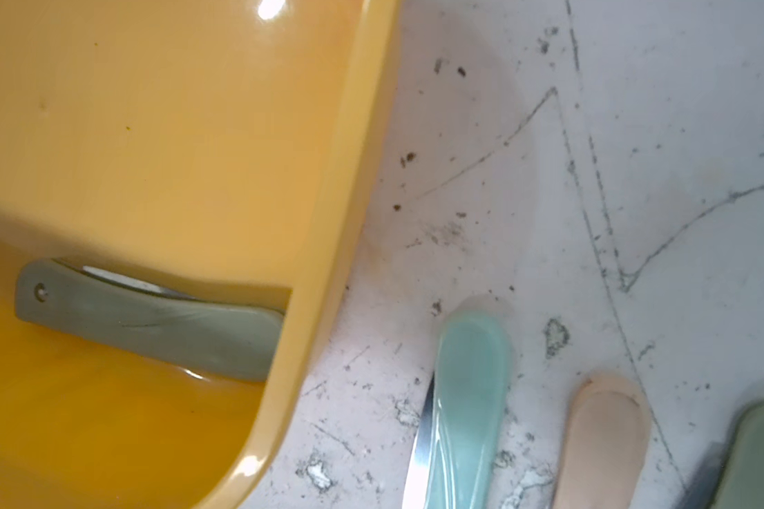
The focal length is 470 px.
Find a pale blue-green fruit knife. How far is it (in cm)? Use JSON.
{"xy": [456, 441], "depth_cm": 14.1}
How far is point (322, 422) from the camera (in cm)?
15.6
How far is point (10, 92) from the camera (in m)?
0.15
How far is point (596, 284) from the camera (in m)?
0.14
